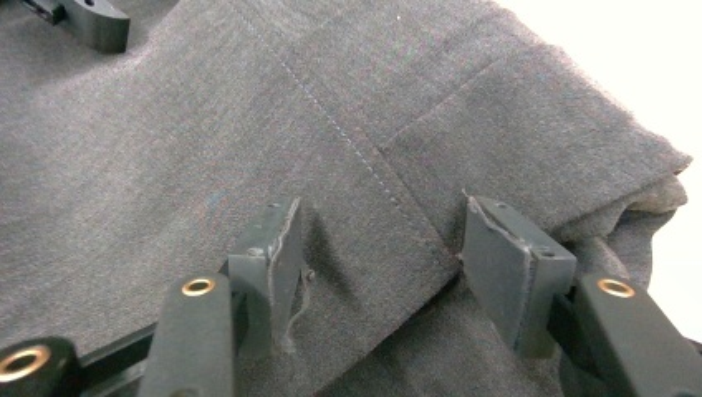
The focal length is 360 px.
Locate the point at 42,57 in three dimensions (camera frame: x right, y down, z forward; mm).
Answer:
(-174, -80, 202)

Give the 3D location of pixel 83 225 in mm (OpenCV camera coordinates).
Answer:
(-124, 13, 166)

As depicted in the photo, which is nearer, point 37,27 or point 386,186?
point 386,186

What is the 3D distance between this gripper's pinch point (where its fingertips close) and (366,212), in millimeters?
7

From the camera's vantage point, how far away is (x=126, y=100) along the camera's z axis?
0.186m

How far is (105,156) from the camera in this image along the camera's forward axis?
0.583 feet

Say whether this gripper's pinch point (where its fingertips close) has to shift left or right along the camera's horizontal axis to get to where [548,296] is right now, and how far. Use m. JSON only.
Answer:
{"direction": "right", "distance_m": 0.031}

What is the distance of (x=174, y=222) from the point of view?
15.4 centimetres

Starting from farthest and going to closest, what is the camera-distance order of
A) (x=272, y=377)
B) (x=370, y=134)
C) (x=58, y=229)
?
(x=58, y=229)
(x=370, y=134)
(x=272, y=377)

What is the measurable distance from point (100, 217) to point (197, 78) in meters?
0.081

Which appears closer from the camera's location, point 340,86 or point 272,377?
point 272,377

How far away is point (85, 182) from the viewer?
0.573 ft

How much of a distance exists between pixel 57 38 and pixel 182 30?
80 millimetres

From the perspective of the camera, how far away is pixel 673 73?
166 mm

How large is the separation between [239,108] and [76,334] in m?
0.110

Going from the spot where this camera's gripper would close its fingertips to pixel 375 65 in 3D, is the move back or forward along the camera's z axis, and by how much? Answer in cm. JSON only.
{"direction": "forward", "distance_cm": 3.5}

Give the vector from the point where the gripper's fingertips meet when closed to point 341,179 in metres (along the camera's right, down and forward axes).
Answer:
(-0.012, -0.013, 0.015)

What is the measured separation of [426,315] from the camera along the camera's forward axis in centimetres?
11.2

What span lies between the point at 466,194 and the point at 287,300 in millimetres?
65

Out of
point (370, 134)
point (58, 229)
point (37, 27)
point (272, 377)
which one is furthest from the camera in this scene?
point (37, 27)

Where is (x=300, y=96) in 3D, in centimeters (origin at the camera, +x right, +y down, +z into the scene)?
(-2.1, -4.3, 15.3)

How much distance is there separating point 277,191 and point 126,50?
0.140 meters

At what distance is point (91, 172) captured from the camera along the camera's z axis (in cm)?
17.6

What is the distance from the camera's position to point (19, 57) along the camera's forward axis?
0.202m

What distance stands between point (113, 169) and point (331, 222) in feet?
0.401

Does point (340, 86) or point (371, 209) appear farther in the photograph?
point (340, 86)

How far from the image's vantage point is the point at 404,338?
0.112 meters
